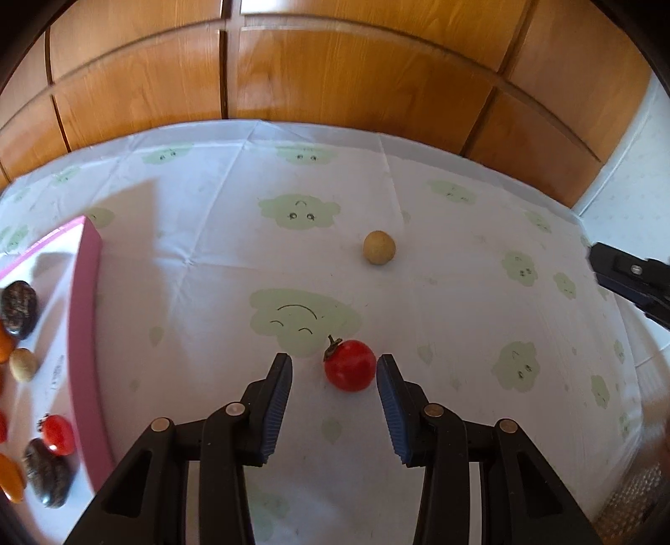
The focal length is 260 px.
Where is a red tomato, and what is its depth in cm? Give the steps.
Location: (350, 364)
Edge pixels: (345, 391), (353, 340)
Span in pixels = √((353 - 345)² + (391 - 340)²) = 52 px
Real span ≈ 2.8 cm
Distance = focal length · real span / span in pixels = 260 · 2.8 / 52 = 14.0 cm
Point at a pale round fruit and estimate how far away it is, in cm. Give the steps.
Location: (377, 245)
Edge pixels: (379, 230), (379, 264)
Span in pixels = 264 - 230 = 34 px
Real span ≈ 2.5 cm
Distance = focal length · real span / span in pixels = 260 · 2.5 / 34 = 19.1 cm
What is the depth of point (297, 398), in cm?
13.3
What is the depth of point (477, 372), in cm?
15.9
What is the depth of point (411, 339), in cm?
16.5
